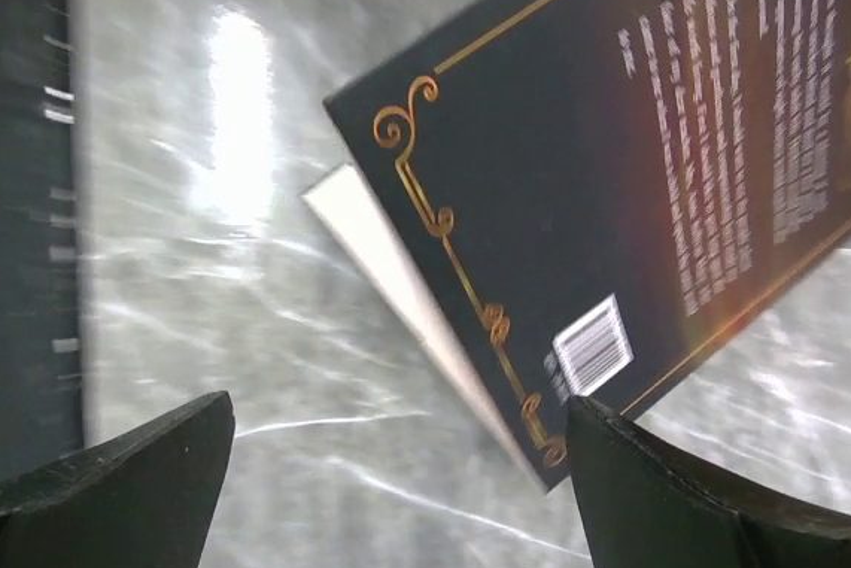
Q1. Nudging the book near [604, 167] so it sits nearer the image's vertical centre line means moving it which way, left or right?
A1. left

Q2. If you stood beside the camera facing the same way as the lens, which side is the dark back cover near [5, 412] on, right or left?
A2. left

